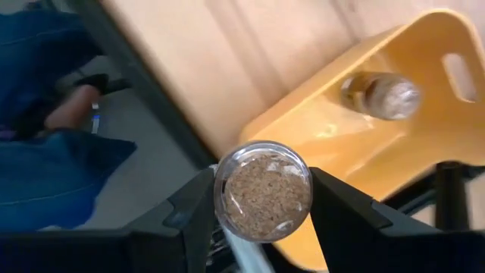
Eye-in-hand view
Please work out how wide the cork lid near column 263, row 177 is. (Unit: cm) 3.6
Report the depth value at the cork lid near column 263, row 177. (Unit: cm) 9.1
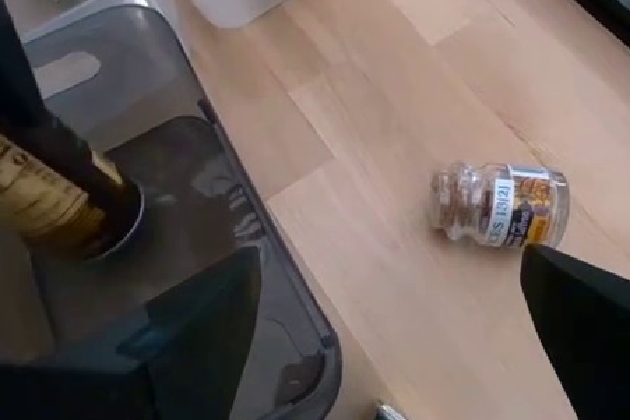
Please work out how wide the small jar is. (Unit: cm) 3.9
Report the depth value at the small jar. (Unit: cm) 21.1
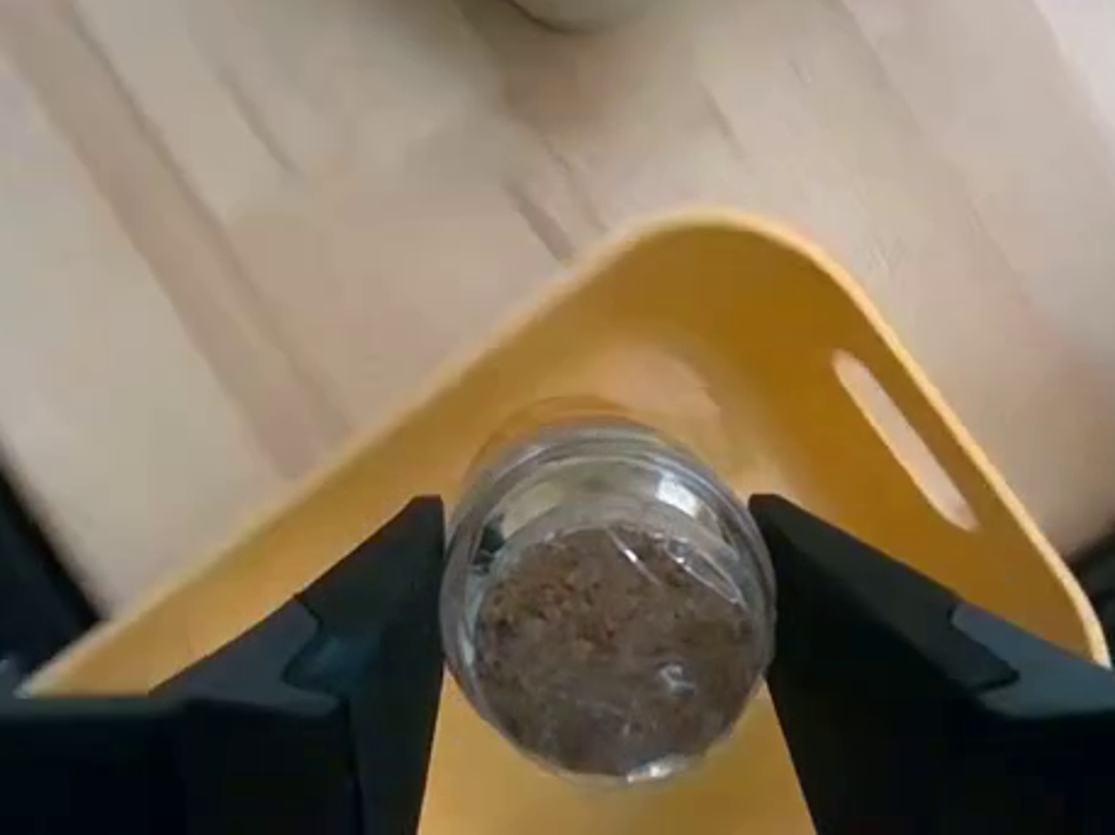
Report the depth value at the small jar near column 604, row 590. (Unit: cm) 8.2
